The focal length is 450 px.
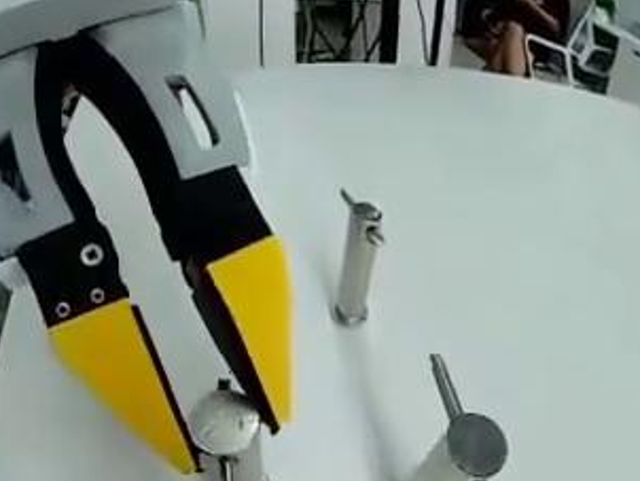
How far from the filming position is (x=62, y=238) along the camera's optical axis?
0.303 ft

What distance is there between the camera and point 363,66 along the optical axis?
0.547 meters

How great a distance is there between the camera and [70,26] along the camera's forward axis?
10.3cm

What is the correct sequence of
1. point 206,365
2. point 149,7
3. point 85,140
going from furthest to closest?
point 85,140 → point 206,365 → point 149,7

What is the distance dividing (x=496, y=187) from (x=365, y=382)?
22.1cm

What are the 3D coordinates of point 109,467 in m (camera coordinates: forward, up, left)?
(0.148, -0.090, 0.082)

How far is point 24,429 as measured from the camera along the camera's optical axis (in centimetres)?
15.4

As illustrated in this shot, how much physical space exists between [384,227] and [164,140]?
0.189 m

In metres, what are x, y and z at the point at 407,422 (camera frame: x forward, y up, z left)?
(0.180, -0.075, -0.041)

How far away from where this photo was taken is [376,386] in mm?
193

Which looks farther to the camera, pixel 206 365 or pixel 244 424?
pixel 206 365

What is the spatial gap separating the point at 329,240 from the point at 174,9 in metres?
0.170

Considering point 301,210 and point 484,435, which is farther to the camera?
point 301,210

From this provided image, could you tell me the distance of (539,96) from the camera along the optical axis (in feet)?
1.867

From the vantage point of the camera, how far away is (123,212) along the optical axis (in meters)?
0.279

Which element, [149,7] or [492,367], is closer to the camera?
[149,7]

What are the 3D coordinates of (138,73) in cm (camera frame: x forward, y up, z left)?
(11.4, 5.0, 4.8)

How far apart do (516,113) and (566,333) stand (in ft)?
1.128

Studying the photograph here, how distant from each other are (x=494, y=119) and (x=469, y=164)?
5.30 inches

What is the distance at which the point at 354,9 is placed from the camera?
2.028 m

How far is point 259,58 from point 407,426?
200.6 cm

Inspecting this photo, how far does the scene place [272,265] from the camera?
0.370ft

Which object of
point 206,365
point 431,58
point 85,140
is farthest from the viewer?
point 431,58
